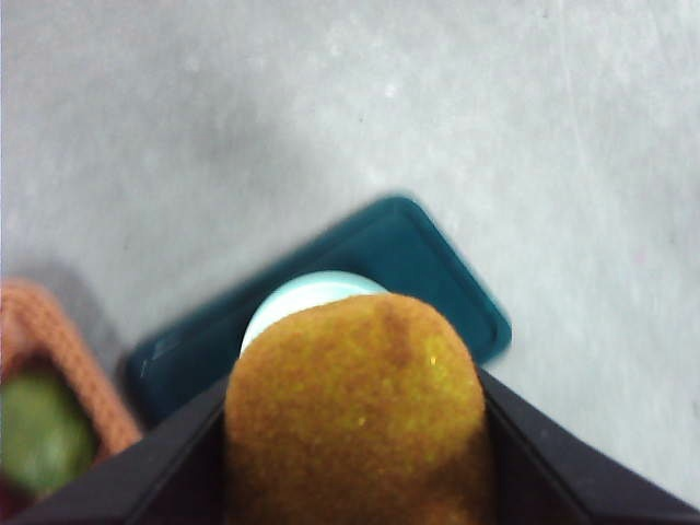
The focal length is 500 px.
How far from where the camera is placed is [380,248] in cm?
41.6

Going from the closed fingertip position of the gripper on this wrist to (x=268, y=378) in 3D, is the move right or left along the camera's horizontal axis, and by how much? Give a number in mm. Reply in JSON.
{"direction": "left", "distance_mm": 18}

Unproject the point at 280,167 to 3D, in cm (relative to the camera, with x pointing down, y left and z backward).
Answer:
(-8.3, 6.8, -43.1)

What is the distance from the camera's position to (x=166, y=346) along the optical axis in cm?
37.4

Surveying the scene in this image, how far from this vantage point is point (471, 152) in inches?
17.85

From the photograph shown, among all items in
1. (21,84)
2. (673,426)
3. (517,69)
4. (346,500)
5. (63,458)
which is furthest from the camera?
(517,69)

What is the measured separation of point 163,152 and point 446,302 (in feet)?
0.887

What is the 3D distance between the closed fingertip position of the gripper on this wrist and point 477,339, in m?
0.296

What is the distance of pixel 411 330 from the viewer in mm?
100

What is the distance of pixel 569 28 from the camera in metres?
0.504

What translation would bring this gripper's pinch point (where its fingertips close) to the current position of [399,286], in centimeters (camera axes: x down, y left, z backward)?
(-1.1, -3.3, -28.5)

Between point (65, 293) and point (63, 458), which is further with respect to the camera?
point (65, 293)

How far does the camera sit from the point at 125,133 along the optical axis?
0.425m

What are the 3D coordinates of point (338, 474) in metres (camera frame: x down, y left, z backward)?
(0.037, 0.003, -0.087)

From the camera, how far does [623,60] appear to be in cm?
49.9

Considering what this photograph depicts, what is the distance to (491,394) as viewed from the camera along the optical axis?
0.105 metres

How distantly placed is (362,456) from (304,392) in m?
0.015

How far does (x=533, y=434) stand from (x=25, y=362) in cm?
34.8

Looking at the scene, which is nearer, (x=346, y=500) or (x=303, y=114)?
(x=346, y=500)

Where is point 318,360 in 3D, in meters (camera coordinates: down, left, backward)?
(0.019, 0.008, -0.095)

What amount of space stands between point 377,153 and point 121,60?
0.794ft

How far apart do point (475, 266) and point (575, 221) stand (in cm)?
10.4

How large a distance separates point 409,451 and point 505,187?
15.40 inches

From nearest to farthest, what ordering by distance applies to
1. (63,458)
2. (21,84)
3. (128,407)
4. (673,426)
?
(63,458)
(128,407)
(673,426)
(21,84)

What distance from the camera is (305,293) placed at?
1.170ft

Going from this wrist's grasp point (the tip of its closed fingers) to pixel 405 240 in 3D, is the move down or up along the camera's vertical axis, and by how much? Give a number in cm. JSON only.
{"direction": "up", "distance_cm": 4.9}

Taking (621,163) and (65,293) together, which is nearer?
(65,293)
